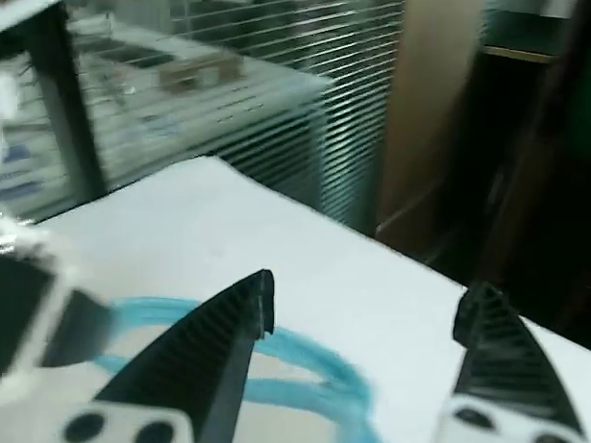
As the crow flies, the surface at (81, 12) to the surface at (521, 395) is 0.70 m.
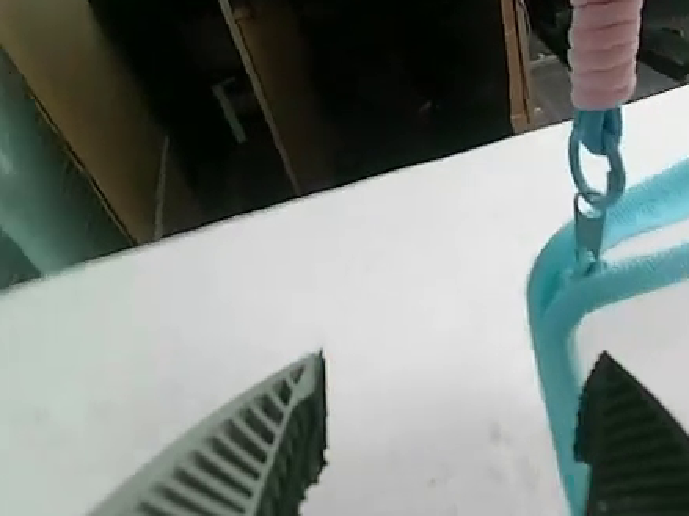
As the crow flies, the surface at (503, 344) to the surface at (71, 465) is 0.29 m.
